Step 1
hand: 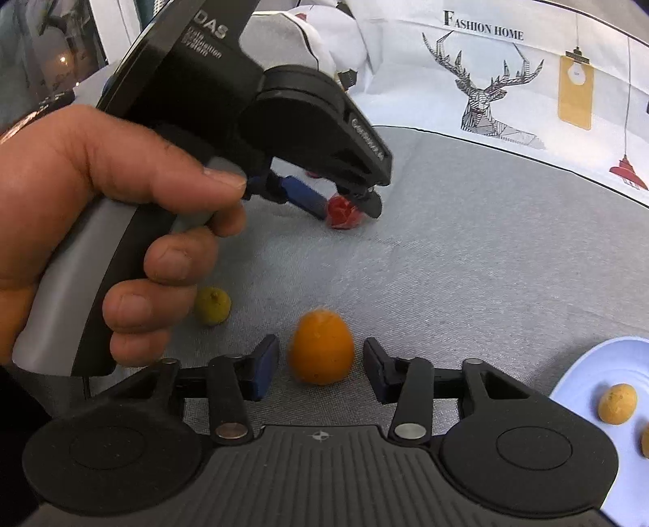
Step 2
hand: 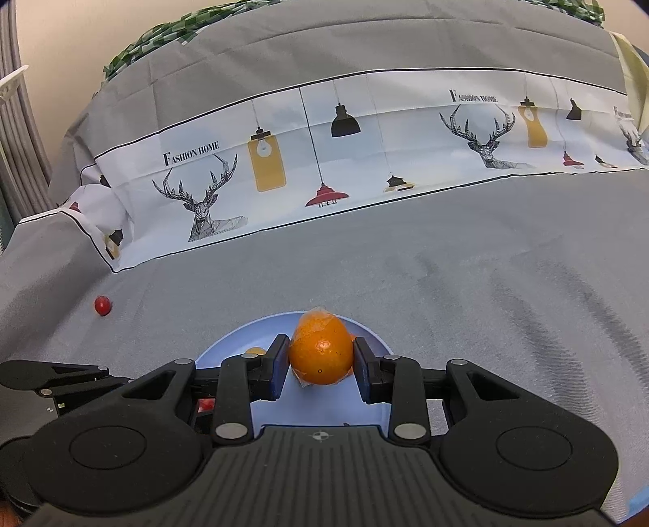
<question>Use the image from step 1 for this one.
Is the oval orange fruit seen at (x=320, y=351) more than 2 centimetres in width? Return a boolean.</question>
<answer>True</answer>
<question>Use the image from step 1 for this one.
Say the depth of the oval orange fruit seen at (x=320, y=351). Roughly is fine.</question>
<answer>13 centimetres.</answer>
